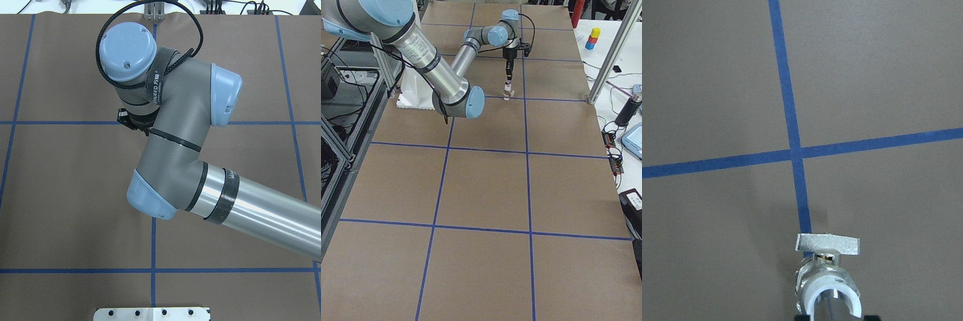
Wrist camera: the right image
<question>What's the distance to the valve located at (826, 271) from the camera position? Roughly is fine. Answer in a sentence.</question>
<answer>Measured from the camera, the valve located at (826, 271) is 9 inches away.</answer>
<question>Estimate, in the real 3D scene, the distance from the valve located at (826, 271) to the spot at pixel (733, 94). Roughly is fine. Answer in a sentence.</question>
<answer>The real-world distance between the valve located at (826, 271) and the spot at pixel (733, 94) is approximately 7 inches.</answer>
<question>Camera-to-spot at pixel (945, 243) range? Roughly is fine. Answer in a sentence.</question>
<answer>Relative to the camera, the spot at pixel (945, 243) sits at a depth of 12 inches.</answer>
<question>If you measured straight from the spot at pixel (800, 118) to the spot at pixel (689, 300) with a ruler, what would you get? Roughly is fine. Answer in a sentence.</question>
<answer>The distance of the spot at pixel (800, 118) from the spot at pixel (689, 300) is about 7 inches.</answer>
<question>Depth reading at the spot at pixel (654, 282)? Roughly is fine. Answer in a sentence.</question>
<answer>The depth at the spot at pixel (654, 282) is 11 inches.</answer>
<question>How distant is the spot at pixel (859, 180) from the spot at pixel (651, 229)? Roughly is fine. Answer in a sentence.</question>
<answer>The spot at pixel (859, 180) lies at a distance from the spot at pixel (651, 229) of about 7 inches.</answer>
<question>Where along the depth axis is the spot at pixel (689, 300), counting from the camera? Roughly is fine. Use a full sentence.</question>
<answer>The camera's distance to the spot at pixel (689, 300) comes out to 11 inches.</answer>
